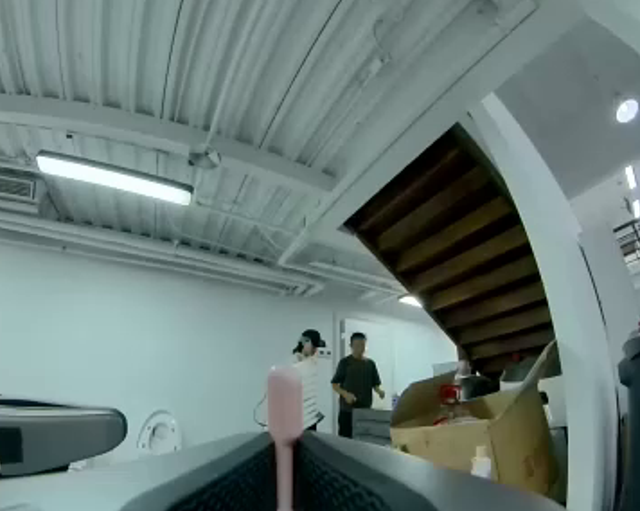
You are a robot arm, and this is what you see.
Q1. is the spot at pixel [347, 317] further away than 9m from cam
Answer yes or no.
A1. No

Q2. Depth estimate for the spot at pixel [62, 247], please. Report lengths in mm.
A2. I'd estimate 2179mm.

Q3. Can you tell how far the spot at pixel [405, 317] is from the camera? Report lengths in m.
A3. 4.369m.

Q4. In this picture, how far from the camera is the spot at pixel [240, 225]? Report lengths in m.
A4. Looks like 2.812m.

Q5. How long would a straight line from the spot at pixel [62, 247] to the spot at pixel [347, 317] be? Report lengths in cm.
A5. About 366.4cm.

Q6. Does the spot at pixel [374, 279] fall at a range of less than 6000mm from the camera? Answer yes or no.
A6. Yes

